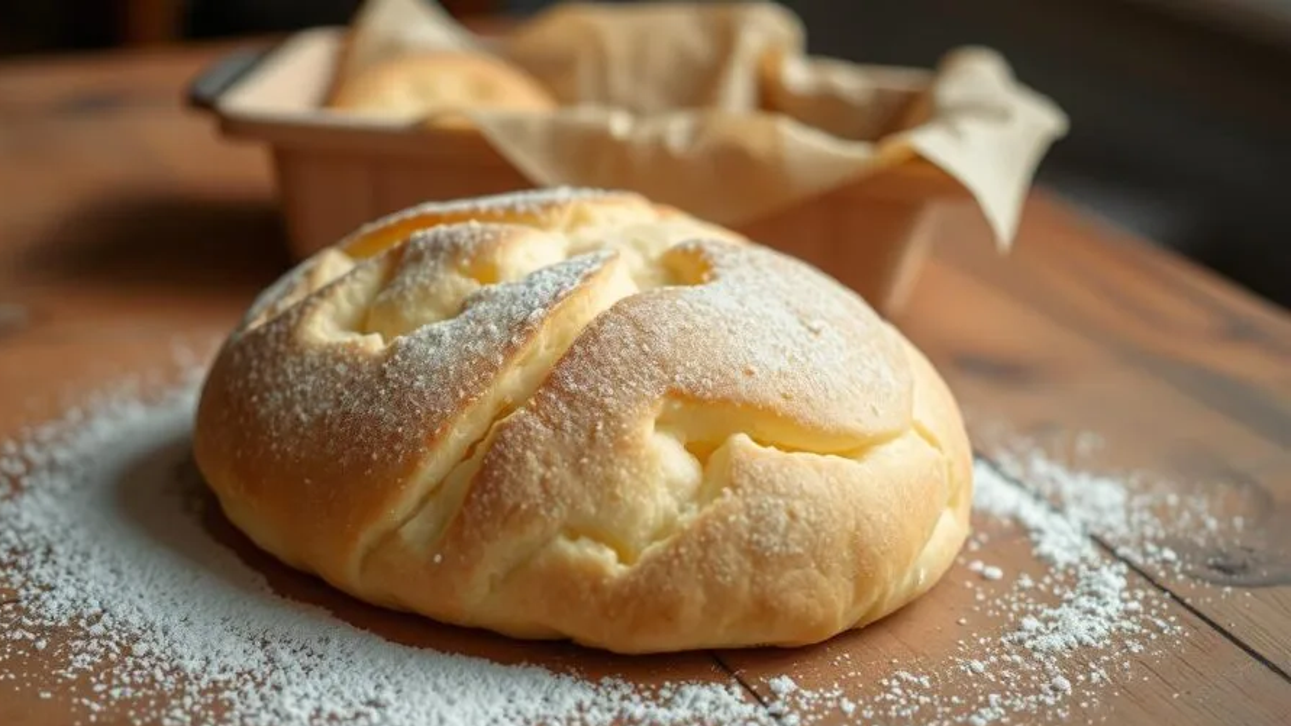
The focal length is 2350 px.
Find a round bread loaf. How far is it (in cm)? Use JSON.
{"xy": [587, 428], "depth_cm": 57.1}
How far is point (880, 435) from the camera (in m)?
0.59
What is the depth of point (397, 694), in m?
0.56
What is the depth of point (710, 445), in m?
0.58
